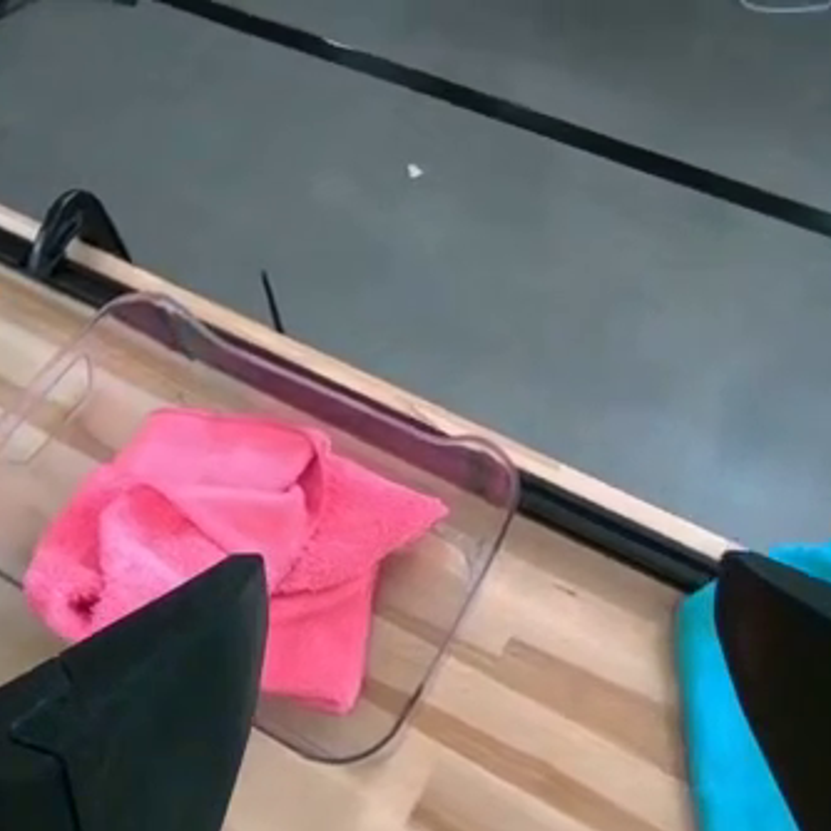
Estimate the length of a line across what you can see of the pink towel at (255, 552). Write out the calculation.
True span ~ 17.0 cm
Edge pixels: (74, 502), (374, 585)
Apparent span = sqrt((374 - 74)**2 + (585 - 502)**2) = 311 px
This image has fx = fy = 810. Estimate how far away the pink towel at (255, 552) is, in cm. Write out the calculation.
Depth = focal length * true span / apparent span = 810 * 17.0 / 311 = 44.3 cm
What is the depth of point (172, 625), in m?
0.081
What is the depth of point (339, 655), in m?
0.439
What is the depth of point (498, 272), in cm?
172.2
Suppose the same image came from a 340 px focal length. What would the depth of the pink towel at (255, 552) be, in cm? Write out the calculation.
Depth = focal length * true span / apparent span = 340 * 17.0 / 311 = 18.6 cm
